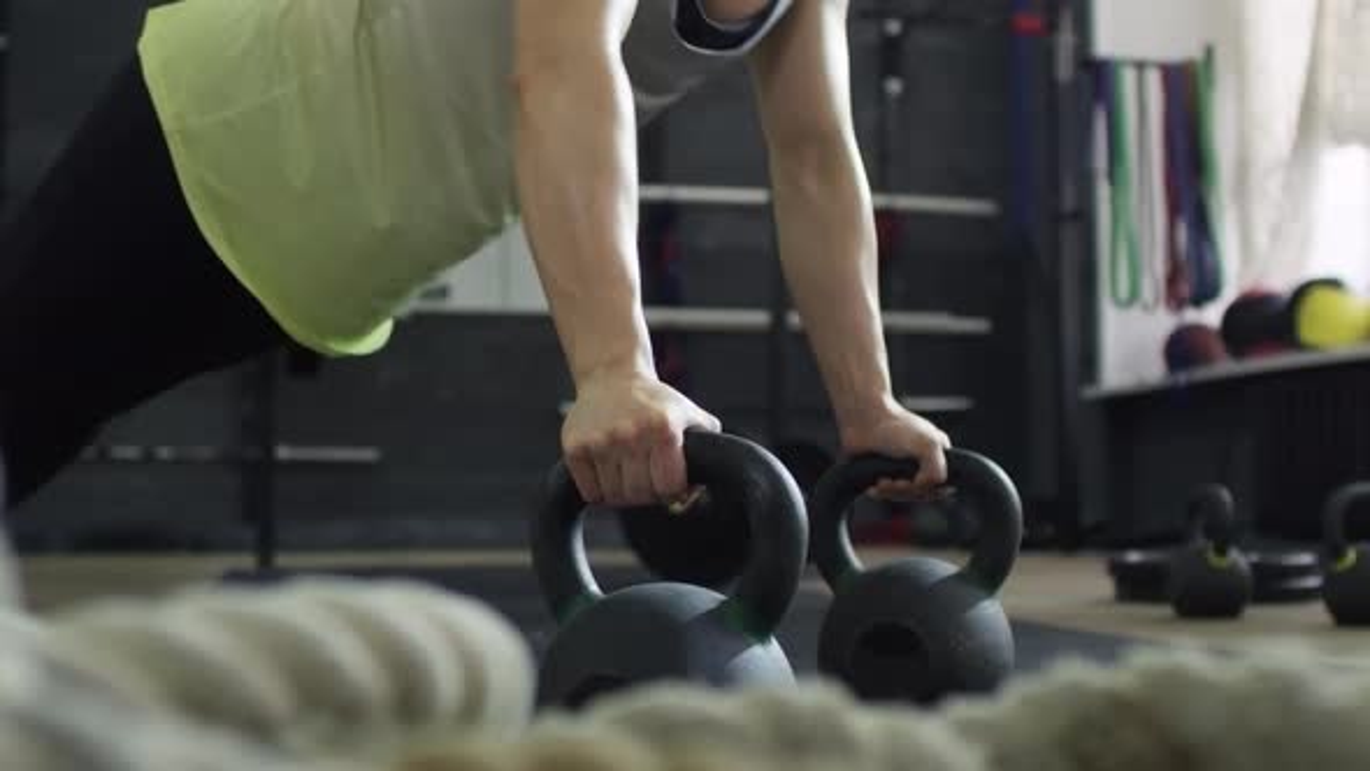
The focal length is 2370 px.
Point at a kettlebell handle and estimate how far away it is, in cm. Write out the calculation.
Pixel: (732, 484)
Edges: (532, 544), (806, 521)
Apparent span = sqrt((806 - 532)**2 + (544 - 521)**2) = 275 px
Real span ~ 22.0 cm
Distance from the camera = focal length * real span / apparent span = 2370 * 22.0 / 275 = 189.6 cm
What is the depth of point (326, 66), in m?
2.43
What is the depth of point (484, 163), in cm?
246.1
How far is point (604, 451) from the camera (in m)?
1.94
